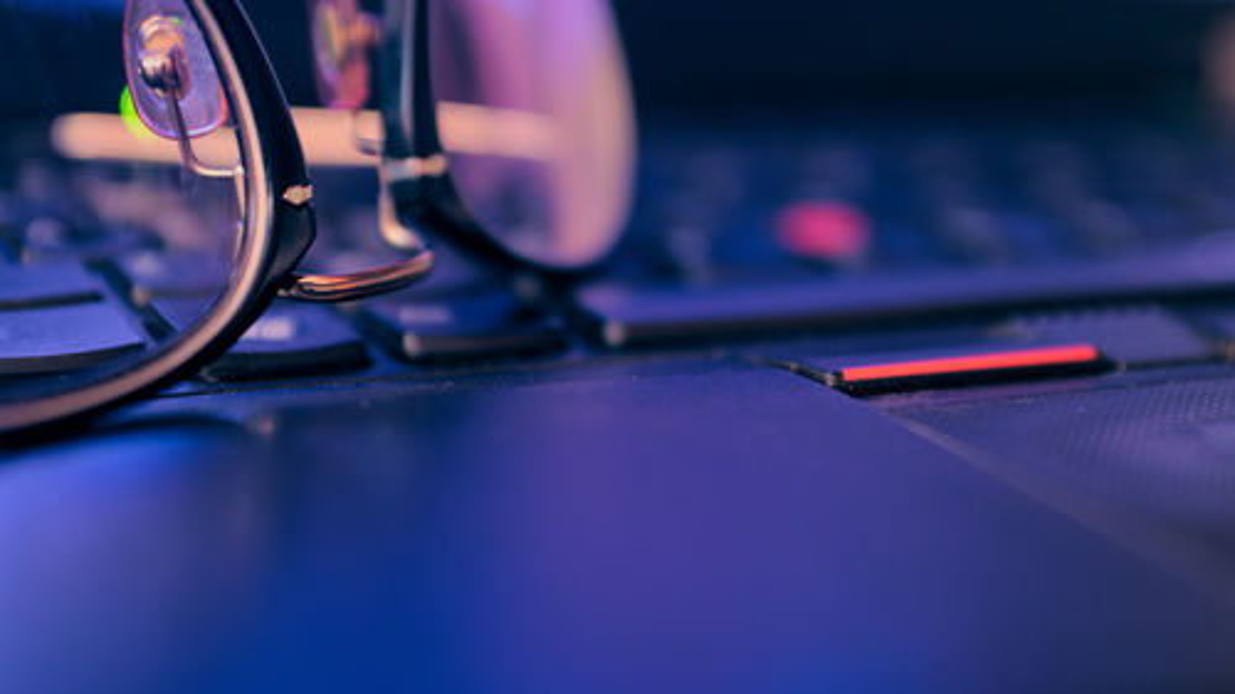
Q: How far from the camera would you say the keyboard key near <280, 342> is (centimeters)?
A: 10.0 centimetres
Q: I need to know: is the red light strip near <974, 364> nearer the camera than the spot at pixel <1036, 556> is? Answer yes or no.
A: No
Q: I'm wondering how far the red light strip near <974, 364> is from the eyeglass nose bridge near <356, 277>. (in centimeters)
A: 5.3 centimetres
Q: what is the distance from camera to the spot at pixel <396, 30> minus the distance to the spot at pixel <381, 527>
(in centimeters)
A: 3.0 centimetres
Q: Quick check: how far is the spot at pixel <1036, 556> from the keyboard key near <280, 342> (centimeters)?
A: 6.1 centimetres
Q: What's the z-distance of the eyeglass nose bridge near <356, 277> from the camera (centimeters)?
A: 9.6 centimetres
